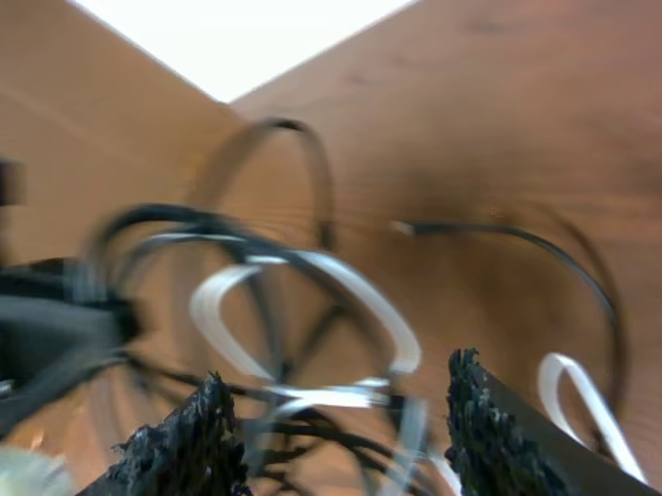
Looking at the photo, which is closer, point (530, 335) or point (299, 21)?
point (530, 335)

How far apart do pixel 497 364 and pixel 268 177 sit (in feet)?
1.501

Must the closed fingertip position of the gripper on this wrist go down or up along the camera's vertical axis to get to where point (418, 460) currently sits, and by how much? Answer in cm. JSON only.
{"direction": "down", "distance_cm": 10.6}

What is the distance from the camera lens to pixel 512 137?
353mm

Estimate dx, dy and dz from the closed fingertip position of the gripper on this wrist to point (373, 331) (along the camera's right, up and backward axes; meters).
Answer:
(0.037, -0.035, -0.280)

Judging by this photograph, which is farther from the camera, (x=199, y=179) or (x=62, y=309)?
(x=199, y=179)

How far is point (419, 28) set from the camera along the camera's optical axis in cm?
52.1

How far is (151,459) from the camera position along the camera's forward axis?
0.207ft

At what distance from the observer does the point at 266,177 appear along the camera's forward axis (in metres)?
0.661

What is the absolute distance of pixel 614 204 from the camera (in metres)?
0.272

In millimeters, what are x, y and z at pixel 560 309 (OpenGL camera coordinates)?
(138, -37, -270)

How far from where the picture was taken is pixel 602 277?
0.853ft

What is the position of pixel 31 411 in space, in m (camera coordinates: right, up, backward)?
(-0.121, -0.066, -0.177)

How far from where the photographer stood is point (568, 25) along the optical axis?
357 mm

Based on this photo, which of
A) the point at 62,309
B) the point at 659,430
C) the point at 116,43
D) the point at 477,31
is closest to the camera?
the point at 62,309

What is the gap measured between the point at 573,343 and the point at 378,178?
25.5 cm

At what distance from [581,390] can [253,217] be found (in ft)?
1.590

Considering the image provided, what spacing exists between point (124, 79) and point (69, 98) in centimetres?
11.6

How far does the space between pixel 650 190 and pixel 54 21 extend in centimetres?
99.4

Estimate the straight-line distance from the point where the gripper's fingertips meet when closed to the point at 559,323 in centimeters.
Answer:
22.0

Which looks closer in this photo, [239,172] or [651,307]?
[651,307]

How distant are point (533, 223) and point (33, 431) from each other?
0.955m

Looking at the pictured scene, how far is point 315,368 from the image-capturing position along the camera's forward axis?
1.342 ft

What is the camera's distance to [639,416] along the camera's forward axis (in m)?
0.220

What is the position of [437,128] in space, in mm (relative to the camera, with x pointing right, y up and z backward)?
(101, 112, -422)

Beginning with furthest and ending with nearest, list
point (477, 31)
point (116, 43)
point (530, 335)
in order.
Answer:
point (116, 43) > point (477, 31) > point (530, 335)

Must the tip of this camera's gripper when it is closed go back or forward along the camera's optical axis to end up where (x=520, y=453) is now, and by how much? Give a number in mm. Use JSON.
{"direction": "back", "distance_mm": 31}
